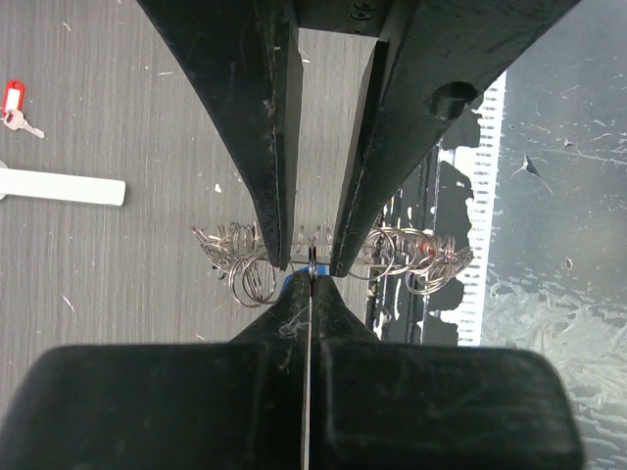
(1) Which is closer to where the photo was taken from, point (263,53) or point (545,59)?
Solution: point (263,53)
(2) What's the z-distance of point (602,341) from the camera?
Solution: ~44.7cm
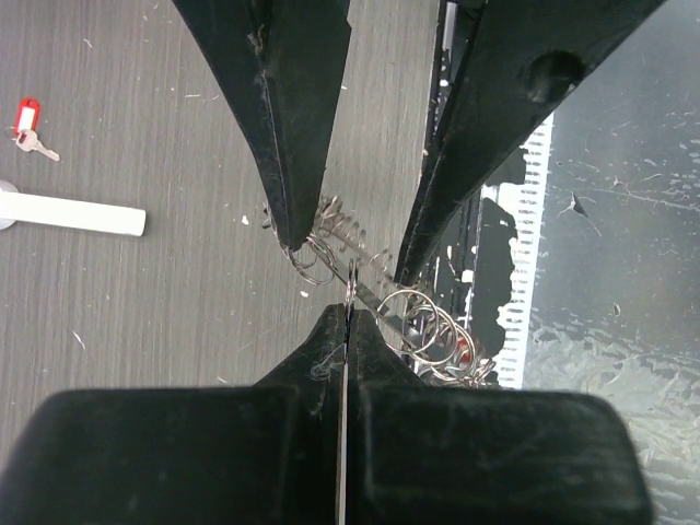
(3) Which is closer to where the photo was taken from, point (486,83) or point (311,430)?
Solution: point (311,430)
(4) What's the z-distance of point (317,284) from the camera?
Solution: ~48.3cm
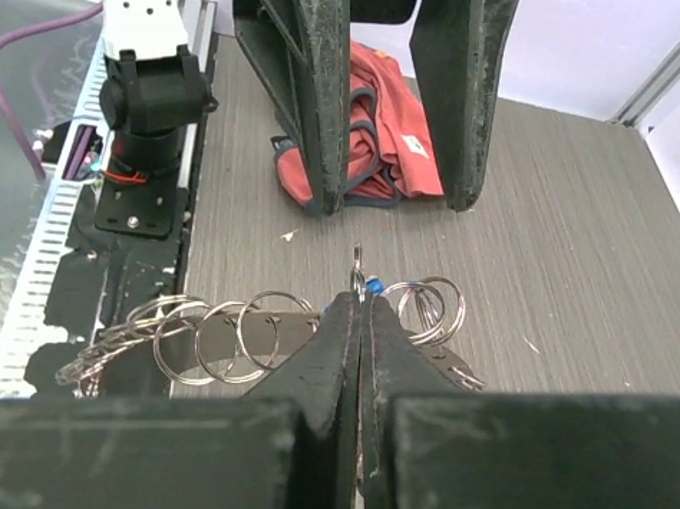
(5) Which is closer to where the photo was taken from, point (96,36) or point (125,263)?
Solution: point (125,263)
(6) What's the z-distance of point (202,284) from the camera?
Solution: ~54.8cm
